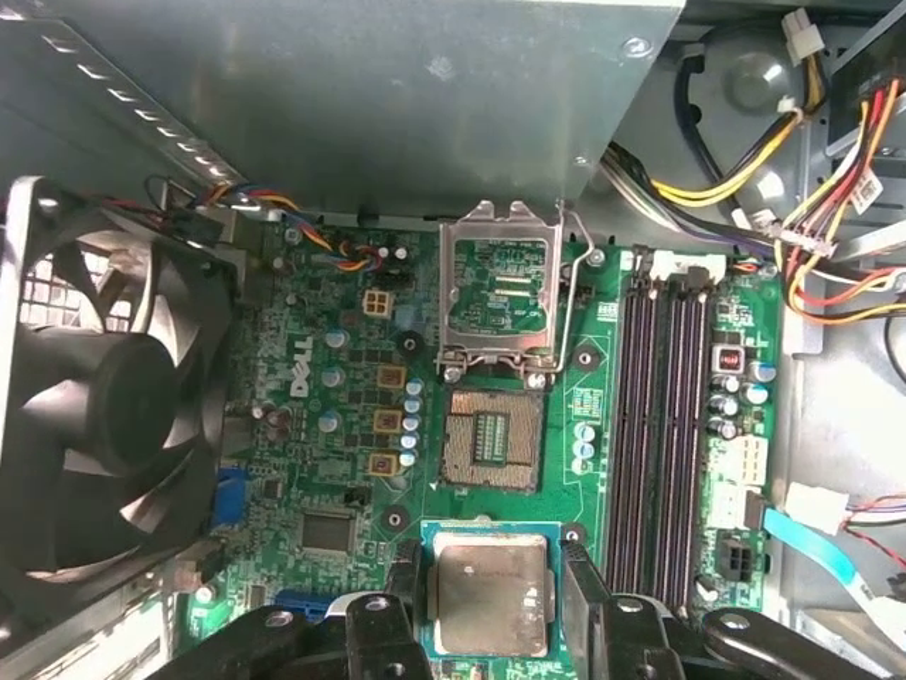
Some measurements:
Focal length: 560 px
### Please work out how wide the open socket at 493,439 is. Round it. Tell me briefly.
Roughly 0.04 metres.

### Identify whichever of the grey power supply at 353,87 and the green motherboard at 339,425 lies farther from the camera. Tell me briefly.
I'd go with the green motherboard.

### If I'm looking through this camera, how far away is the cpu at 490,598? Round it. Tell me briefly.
The cpu at 490,598 sits about 0.15 metres away.

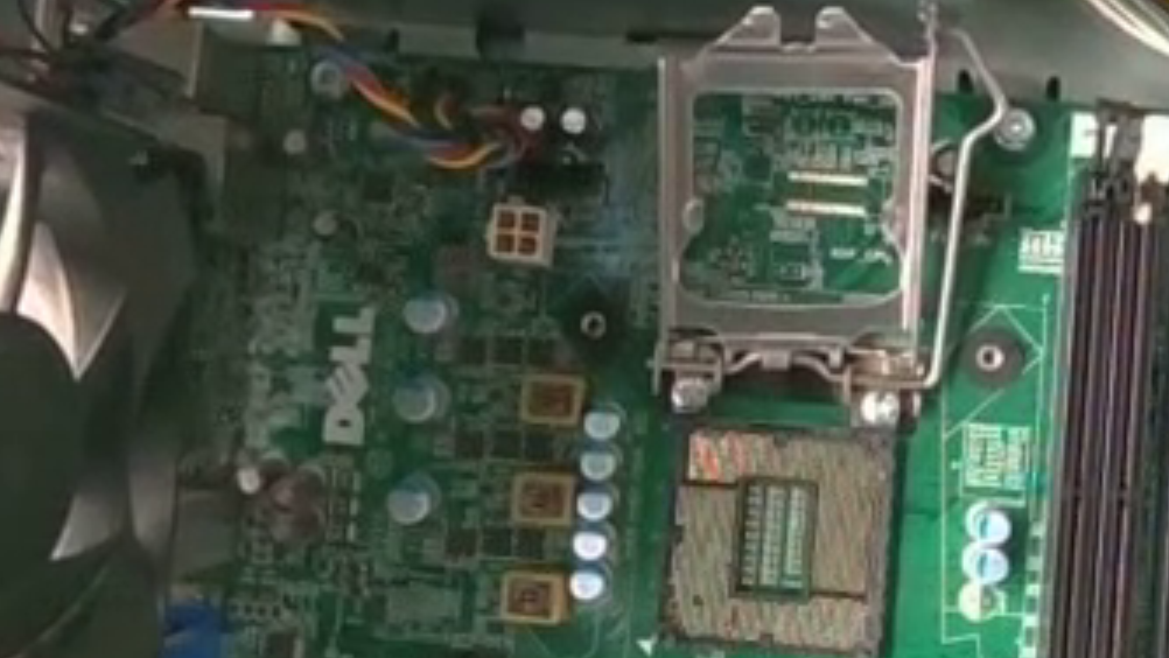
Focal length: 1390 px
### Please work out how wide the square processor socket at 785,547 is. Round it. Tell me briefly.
Roughly 0.04 metres.

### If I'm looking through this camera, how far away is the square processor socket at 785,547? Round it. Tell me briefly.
The square processor socket at 785,547 sits about 0.26 metres away.

